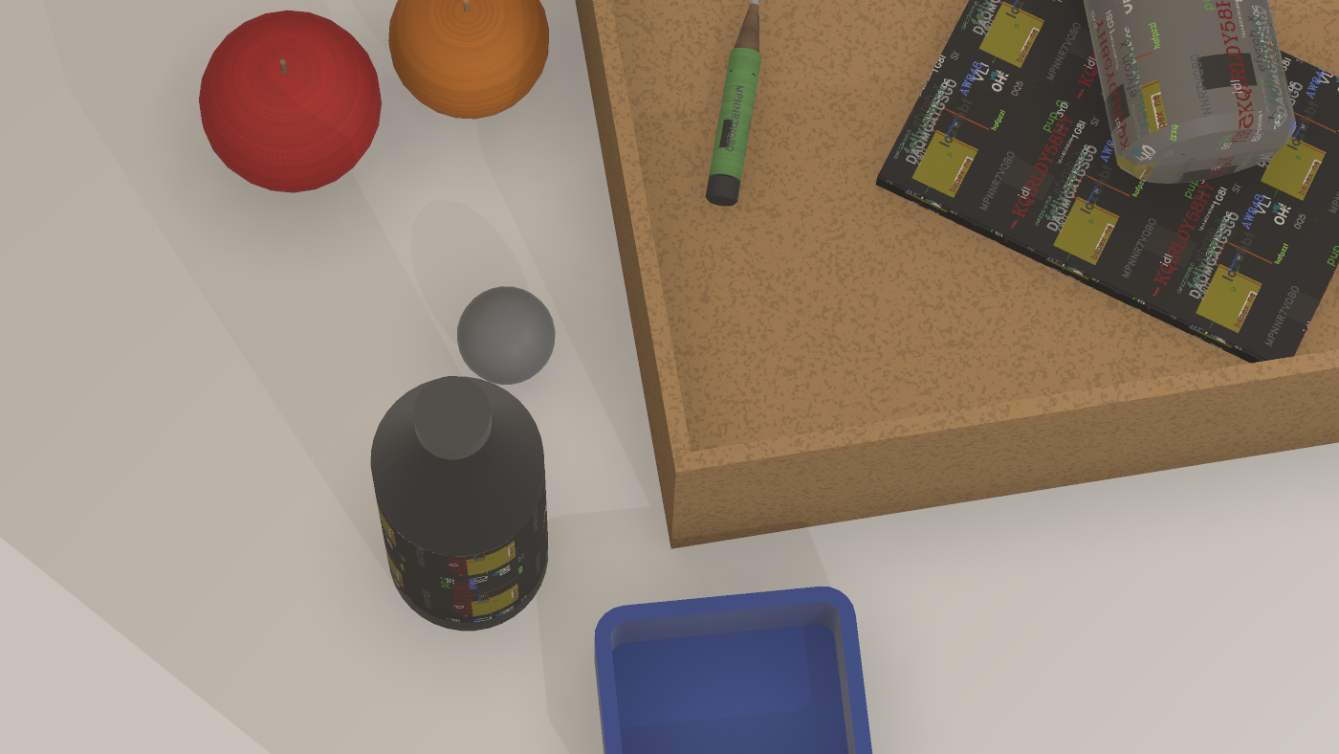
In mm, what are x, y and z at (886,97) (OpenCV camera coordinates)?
(97, -125, 1879)

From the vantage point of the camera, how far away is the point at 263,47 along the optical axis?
1.809m

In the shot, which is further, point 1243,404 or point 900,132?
point 900,132

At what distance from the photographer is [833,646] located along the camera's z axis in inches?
71.00

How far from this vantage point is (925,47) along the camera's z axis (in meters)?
1.887

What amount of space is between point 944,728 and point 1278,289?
0.246m

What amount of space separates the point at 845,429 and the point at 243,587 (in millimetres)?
284

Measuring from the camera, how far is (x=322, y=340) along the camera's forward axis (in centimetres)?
184.4

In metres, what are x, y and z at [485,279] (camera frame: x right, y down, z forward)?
(-0.081, -0.043, 1.854)

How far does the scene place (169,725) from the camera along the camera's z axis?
1.792 metres

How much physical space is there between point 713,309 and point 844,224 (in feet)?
0.232

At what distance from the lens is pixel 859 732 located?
175.3cm

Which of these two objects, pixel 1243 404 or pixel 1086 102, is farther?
pixel 1086 102

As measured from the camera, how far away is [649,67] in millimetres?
1882

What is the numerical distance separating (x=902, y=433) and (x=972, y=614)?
0.134 m

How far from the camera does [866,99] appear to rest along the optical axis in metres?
1.879
